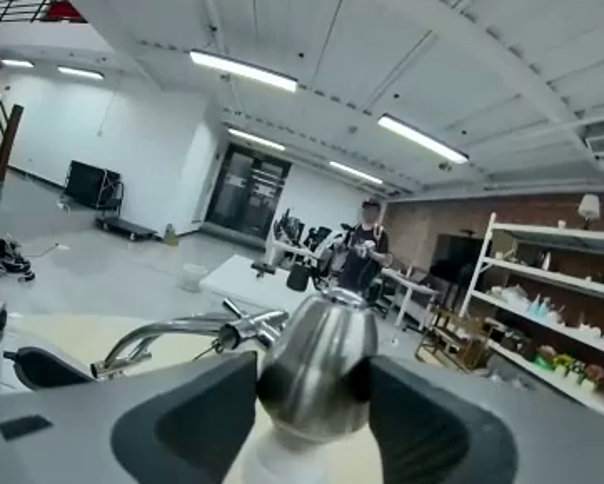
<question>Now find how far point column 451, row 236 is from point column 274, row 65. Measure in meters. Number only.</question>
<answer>3.67</answer>
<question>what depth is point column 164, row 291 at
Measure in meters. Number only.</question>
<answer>2.61</answer>
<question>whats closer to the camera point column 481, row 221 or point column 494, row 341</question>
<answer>point column 494, row 341</answer>
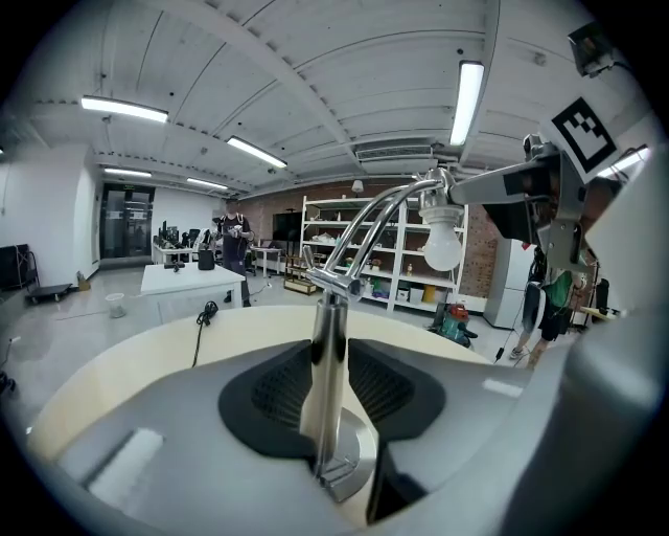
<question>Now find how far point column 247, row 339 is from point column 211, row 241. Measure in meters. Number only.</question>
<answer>3.92</answer>
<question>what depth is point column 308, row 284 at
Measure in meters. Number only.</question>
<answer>3.13</answer>
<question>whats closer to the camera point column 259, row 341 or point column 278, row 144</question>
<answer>point column 259, row 341</answer>
